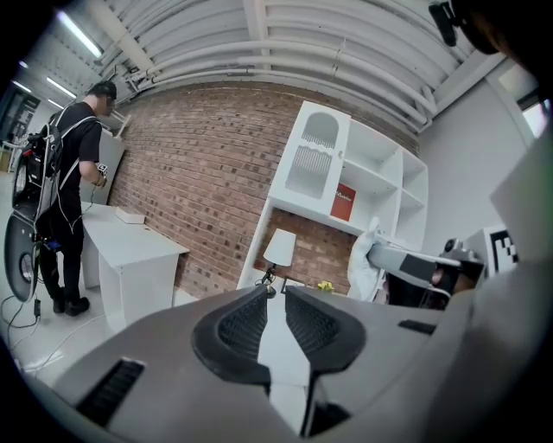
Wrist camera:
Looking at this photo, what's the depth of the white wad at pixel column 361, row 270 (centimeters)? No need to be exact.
About 13 centimeters.
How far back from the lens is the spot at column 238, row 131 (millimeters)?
About 971 millimeters.
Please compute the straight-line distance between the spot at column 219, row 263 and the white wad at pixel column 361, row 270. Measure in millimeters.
About 984 millimeters.
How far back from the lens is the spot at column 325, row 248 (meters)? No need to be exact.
About 0.89 meters.
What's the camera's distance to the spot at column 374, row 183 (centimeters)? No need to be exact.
About 69 centimeters.
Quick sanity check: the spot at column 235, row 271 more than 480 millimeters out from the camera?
Yes.
